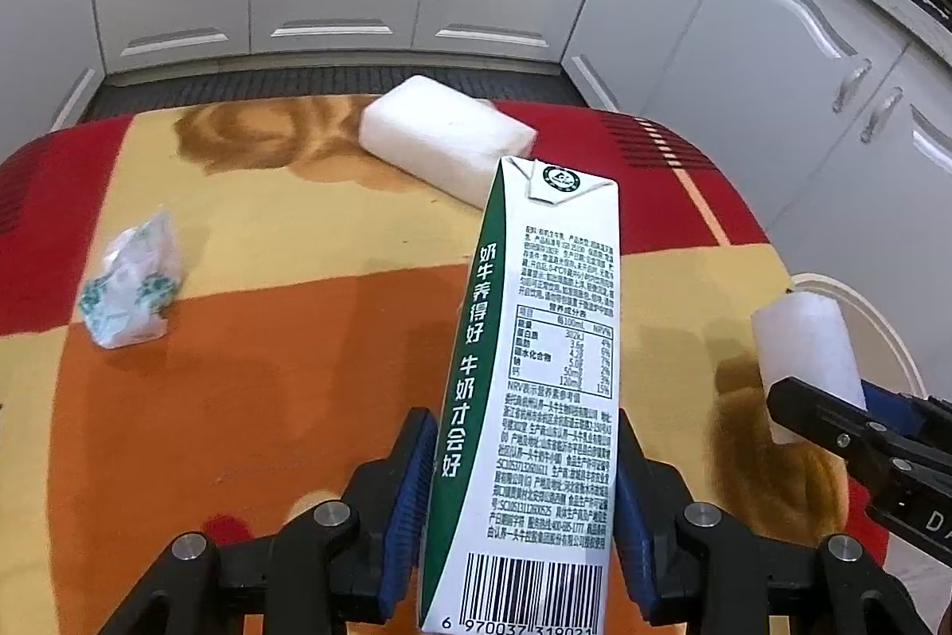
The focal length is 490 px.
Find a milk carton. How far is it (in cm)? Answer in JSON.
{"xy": [535, 399], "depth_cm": 9.7}
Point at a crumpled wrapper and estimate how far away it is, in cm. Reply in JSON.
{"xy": [131, 292], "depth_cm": 16.2}
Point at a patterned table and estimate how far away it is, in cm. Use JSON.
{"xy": [203, 423], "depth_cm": 16.5}
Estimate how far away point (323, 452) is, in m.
0.174
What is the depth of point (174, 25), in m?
0.904
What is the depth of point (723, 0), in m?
0.773
